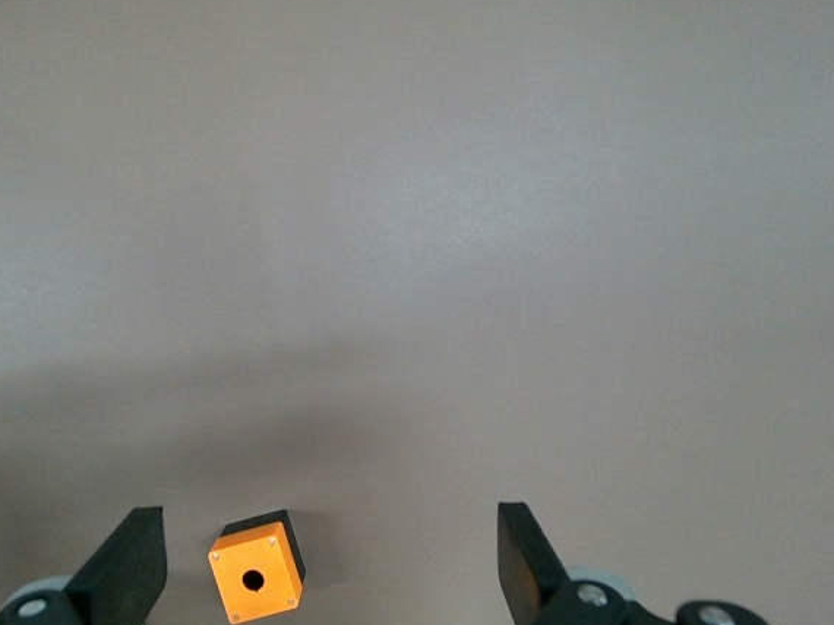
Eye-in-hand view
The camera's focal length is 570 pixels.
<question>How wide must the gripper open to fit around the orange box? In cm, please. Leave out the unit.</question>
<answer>8.4</answer>
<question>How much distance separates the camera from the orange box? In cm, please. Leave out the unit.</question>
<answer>54.9</answer>
